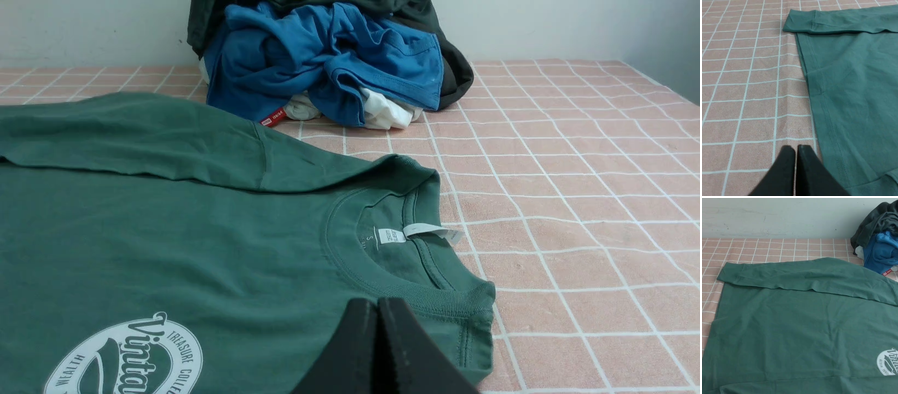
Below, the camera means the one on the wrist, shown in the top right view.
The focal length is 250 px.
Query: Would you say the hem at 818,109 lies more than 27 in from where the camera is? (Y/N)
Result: N.
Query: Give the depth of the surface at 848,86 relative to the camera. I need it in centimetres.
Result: 36.5
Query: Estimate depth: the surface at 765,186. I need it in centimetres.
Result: 7.8
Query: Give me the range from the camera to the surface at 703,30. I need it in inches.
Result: 21.3
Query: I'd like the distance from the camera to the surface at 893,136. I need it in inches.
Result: 11.5
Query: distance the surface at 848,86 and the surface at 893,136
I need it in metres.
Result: 0.102
